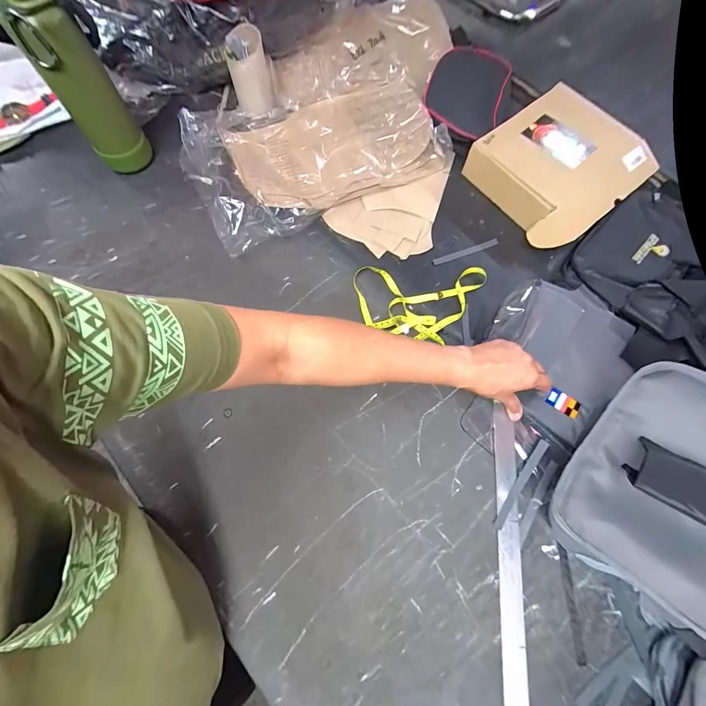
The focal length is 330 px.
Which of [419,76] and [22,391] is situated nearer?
[22,391]

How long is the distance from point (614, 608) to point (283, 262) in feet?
2.327

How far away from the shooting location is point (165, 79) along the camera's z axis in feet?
2.417

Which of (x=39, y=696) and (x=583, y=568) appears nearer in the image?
(x=39, y=696)

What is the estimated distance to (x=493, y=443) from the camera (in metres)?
0.505

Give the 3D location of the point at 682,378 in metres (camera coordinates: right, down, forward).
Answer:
(0.435, 0.033, 0.433)

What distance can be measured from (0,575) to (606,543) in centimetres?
53.8

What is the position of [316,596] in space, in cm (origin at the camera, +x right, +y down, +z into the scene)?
(-4.9, 32.2, 43.4)

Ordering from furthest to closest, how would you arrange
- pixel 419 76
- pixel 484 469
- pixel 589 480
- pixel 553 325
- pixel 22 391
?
pixel 419 76
pixel 553 325
pixel 484 469
pixel 589 480
pixel 22 391

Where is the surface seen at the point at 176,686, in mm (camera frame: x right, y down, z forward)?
(-146, 276, 272)

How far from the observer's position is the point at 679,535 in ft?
1.236

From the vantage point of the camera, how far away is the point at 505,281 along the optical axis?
0.629m

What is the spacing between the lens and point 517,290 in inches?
24.42

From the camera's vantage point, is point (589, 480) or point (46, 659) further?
point (589, 480)

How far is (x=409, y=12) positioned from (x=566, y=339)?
933 millimetres

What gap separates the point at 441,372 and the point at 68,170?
857 millimetres

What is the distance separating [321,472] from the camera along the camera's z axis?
1.597 ft

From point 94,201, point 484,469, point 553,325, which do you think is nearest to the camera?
point 484,469

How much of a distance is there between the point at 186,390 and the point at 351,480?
30.0cm

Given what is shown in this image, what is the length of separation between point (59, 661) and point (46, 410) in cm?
17.9

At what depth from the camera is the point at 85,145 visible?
0.703 m

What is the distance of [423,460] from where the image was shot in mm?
495

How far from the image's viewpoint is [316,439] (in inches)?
19.70
